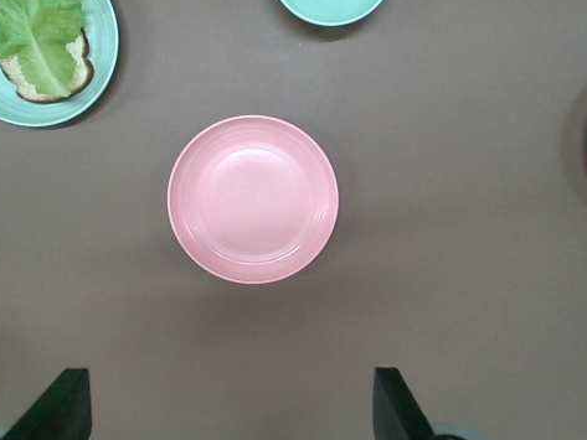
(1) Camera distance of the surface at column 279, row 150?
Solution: about 56.6 centimetres
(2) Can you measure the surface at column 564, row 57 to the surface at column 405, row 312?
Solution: about 35.6 centimetres
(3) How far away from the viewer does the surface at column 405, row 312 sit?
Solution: about 61.5 centimetres
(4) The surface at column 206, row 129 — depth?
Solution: about 54.3 centimetres
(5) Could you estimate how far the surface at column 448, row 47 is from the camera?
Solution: about 56.0 centimetres
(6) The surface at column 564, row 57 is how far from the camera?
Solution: about 56.9 centimetres
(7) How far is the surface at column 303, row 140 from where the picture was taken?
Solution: about 55.2 centimetres
